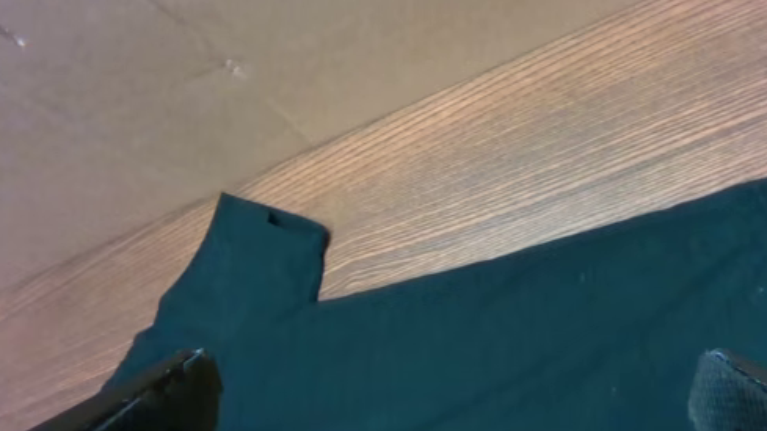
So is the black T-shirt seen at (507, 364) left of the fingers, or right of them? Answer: right
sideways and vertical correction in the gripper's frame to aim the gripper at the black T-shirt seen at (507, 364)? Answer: 3.6 cm right; 19.5 cm down
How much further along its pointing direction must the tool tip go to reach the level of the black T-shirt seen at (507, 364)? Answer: 20.8 cm
